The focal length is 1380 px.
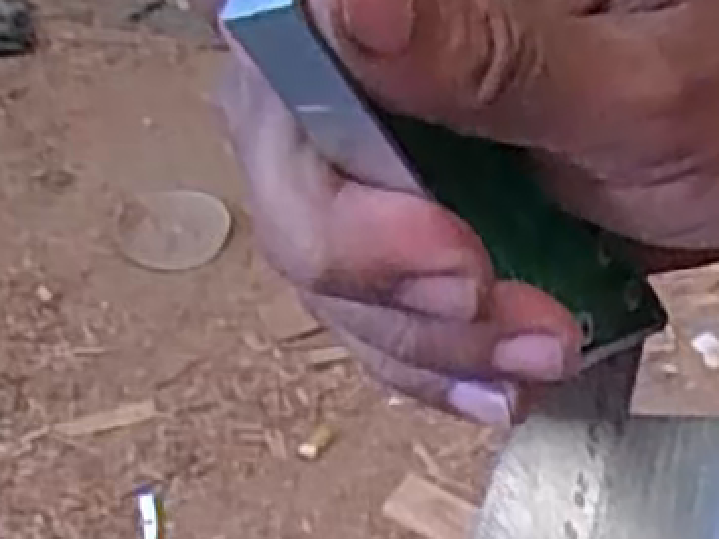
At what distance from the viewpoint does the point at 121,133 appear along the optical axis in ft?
3.837

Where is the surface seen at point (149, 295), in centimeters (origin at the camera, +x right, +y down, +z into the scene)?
(-15.3, 1.8, 100.3)

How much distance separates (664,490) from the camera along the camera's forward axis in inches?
9.89

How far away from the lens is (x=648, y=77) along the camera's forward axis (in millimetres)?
201

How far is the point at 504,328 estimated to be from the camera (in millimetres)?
208

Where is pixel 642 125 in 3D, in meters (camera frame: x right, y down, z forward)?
(0.041, -0.021, 0.202)

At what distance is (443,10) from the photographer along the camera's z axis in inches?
7.34

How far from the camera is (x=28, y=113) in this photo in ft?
3.833

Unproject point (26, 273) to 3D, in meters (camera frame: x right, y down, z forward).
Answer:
(-0.242, 0.003, 1.000)

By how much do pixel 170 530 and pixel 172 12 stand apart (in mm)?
643

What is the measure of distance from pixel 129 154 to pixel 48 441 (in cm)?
33.6

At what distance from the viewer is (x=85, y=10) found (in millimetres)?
1310

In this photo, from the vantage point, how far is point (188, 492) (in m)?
0.848

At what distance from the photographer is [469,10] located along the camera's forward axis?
0.189 meters

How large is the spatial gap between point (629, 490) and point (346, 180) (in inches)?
3.60
